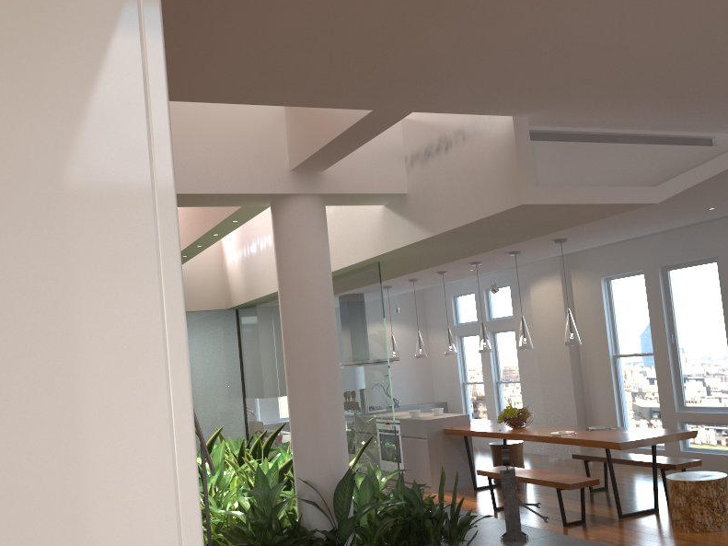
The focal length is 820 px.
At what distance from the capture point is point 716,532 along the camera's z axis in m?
6.31

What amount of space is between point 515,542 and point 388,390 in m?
1.33

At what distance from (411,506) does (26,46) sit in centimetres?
422

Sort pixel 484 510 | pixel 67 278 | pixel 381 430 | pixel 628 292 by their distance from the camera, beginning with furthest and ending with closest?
1. pixel 628 292
2. pixel 484 510
3. pixel 381 430
4. pixel 67 278

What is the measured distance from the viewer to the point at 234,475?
6447 millimetres

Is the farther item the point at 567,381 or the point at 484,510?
the point at 567,381

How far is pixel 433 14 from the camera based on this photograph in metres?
2.75

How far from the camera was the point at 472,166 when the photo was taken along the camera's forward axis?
4.39 meters

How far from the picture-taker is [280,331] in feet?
25.4

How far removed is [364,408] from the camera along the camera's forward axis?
6.09m

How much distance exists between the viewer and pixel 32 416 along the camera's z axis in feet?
3.45

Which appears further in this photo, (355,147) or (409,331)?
(409,331)

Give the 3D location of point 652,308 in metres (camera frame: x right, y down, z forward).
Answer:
(3.38, 0.42, 9.64)

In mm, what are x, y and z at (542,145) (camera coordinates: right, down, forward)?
(926, -663, 4277)

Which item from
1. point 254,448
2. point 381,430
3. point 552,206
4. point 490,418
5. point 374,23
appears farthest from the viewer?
point 490,418

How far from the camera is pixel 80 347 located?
1088 mm

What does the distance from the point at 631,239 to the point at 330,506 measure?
255 inches

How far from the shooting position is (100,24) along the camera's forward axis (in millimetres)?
1160

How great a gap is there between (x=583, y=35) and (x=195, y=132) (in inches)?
89.3

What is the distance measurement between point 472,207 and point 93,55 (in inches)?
134

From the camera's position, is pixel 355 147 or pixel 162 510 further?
pixel 355 147

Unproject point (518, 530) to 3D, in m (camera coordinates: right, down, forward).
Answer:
(0.97, 1.62, 5.09)

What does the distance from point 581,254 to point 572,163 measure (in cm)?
663
